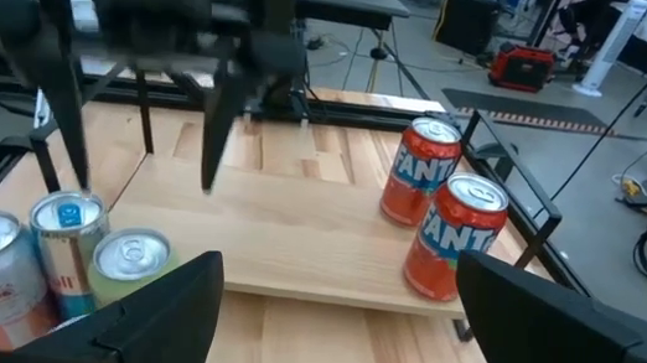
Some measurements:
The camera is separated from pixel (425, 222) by 38.0 centimetres.
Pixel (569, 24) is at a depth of 394.0 centimetres.
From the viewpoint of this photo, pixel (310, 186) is 52.5 centimetres away.
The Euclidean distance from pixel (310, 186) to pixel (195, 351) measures 44.2 centimetres.
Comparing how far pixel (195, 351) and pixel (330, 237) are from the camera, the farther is pixel (330, 237).
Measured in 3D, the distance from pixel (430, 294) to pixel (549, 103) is 371.7 centimetres.
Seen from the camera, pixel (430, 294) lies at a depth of 39.7 centimetres.
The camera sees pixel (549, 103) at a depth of 353.7 centimetres.
